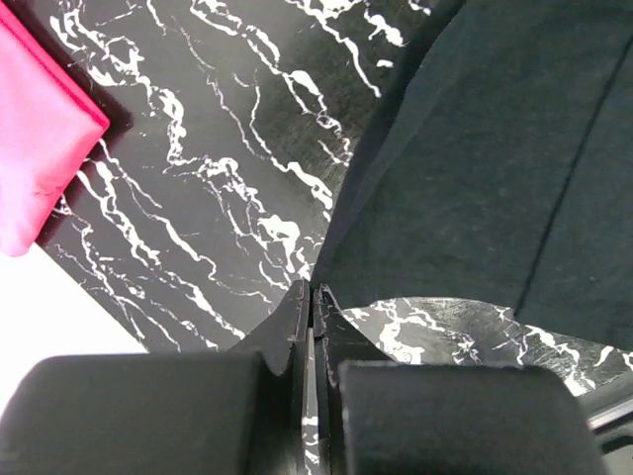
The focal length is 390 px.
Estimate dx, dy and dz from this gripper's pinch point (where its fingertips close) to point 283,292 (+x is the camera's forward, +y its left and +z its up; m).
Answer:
(0.230, 0.032, -0.031)

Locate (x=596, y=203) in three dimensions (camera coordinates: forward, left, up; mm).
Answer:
(277, -203, 27)

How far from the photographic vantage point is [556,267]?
303mm

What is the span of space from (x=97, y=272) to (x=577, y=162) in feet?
1.538

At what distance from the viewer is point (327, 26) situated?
293 mm

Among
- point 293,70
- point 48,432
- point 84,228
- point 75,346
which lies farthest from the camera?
point 75,346

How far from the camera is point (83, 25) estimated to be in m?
0.340

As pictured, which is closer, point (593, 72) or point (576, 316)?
point (593, 72)

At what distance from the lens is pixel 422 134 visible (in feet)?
0.941

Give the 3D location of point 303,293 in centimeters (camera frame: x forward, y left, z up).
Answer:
(12.7, 0.5, -1.7)

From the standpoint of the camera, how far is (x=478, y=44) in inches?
10.09

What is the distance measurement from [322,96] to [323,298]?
0.760 ft

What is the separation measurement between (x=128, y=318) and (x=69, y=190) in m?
0.153

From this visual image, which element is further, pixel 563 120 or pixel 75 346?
pixel 75 346

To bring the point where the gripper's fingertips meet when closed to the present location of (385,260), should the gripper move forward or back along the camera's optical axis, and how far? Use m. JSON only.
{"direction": "forward", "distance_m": 0.179}

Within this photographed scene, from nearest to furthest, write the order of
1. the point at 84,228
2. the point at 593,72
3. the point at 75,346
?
the point at 593,72 → the point at 84,228 → the point at 75,346

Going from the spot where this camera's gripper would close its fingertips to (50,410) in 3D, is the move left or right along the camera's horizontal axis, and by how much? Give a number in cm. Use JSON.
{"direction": "left", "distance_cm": 2.0}

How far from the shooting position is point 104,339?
462 mm

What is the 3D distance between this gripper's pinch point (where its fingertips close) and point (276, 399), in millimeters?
101

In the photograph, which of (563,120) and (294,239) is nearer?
(563,120)

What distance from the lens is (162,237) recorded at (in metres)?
0.393

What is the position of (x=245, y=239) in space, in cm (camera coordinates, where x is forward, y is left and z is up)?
(37.0, 6.9, 0.1)

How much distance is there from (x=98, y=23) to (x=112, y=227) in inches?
7.54

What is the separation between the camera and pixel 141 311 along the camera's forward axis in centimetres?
43.2

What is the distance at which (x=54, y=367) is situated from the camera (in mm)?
34

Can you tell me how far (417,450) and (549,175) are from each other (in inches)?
11.85
